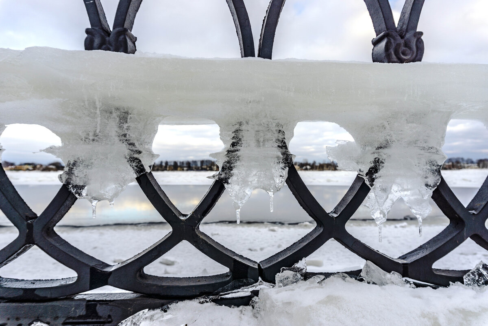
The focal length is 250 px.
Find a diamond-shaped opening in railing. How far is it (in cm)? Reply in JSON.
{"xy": [114, 239], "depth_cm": 49.3}
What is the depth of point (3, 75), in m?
0.117
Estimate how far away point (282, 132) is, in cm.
14.4
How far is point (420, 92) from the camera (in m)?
0.132
